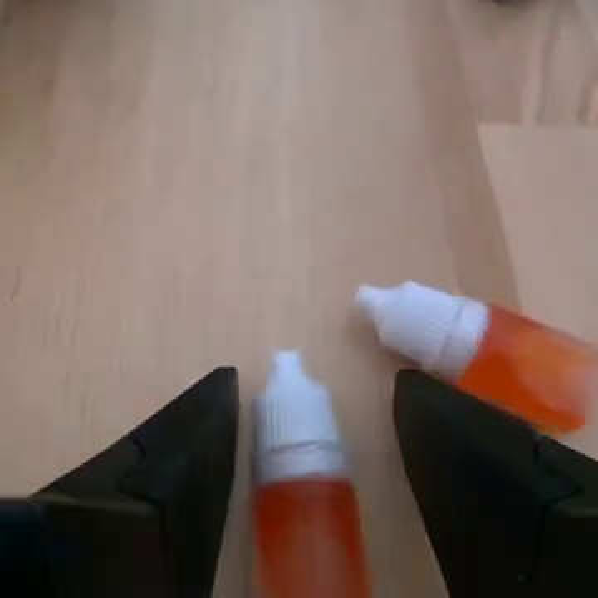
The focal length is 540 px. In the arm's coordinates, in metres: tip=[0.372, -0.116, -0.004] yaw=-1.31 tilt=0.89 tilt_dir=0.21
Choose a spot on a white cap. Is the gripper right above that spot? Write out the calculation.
White cap: pixel (429, 321)
Where the gripper would land: (319, 397)
Gap right in the image ≈ 0.021 m
Gap up in the image ≈ 0.014 m
Image right, in the arm's axes = (cos(yaw), sin(yaw)) = (cos(-1.31), sin(-1.31)) = (0.258, -0.966)
Image up, in the arm's axes = (-sin(yaw), cos(yaw)) = (0.966, 0.258)
Move = gap right * image right + gap up * image up = 0.021 * (0.258, -0.966) + 0.014 * (0.966, 0.258) = (0.019, -0.017) m
Goal = tip + move = (0.372, -0.116) + (0.019, -0.017) = (0.391, -0.133) m
Distance to move = sqrt(0.019^2 + (-0.017)^2) = 0.025 m
Lined up (within 0.02 m)? 0.025 >= 0.02, so no
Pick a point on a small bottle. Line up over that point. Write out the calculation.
Small bottle: pixel (308, 529)
Where the gripper would land: (319, 397)
Gap right in the image ≈ -0.004 m
Gap up in the image ≈ -0.025 m
Image right, in the arm's axes = (cos(yaw), sin(yaw)) = (cos(-1.31), sin(-1.31)) = (0.258, -0.966)
Image up, in the arm's axes = (-sin(yaw), cos(yaw)) = (0.966, 0.258)
Move = gap right * image right + gap up * image up = -0.004 * (0.258, -0.966) + (-0.025) * (0.966, 0.258) = (-0.025, -0.003) m
Goal = tip + move = (0.372, -0.116) + (-0.025, -0.003) = (0.347, -0.119) m
Distance to move = sqrt((-0.025)^2 + (-0.003)^2) = 0.025 m
Already lined up (within 0.02 m)? 0.025 >= 0.02, so no
